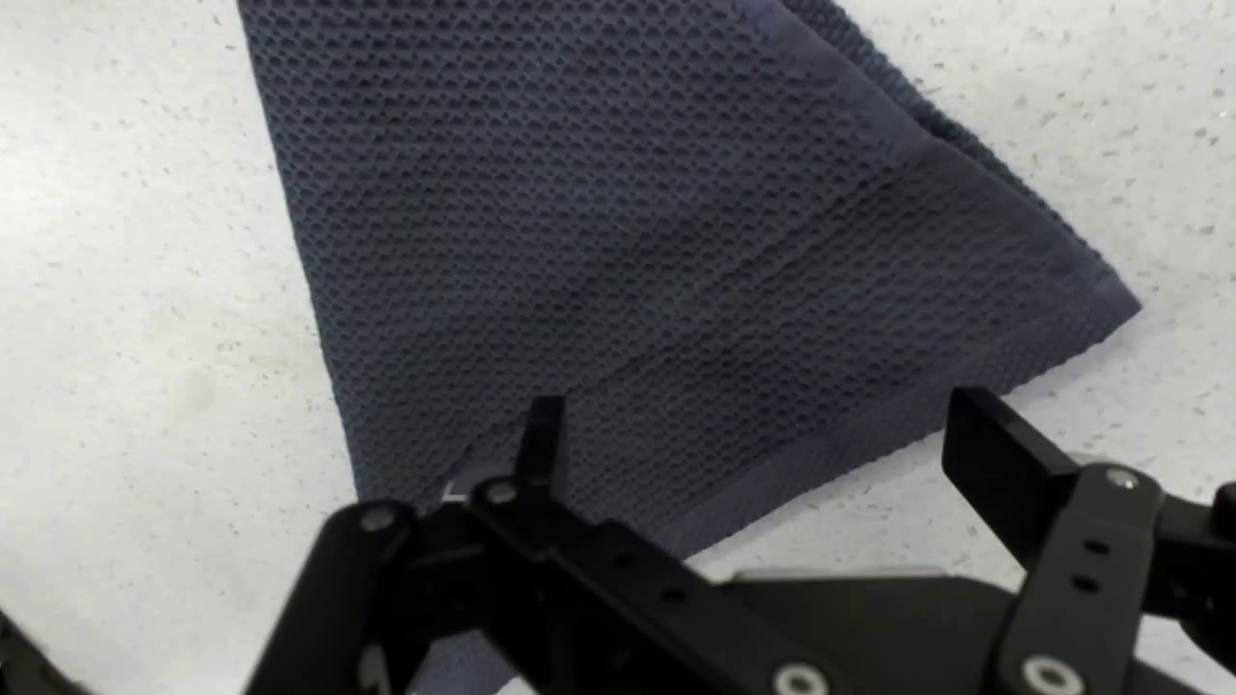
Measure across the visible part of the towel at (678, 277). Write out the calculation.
True size ≈ 23.9 cm
Endpoints: (307, 277), (1117, 277)
Apparent size = 1117 − 307 = 810 px
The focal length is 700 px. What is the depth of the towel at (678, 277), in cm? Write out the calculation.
Depth = focal length × true size ÷ apparent size = 700 × 23.9 ÷ 810 = 20.7 cm
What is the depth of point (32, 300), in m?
0.307
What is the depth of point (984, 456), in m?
0.142
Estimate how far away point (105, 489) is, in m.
0.352
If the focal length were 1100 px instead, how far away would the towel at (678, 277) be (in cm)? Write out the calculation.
Depth = focal length × true size ÷ apparent size = 1100 × 23.9 ÷ 810 = 32.5 cm
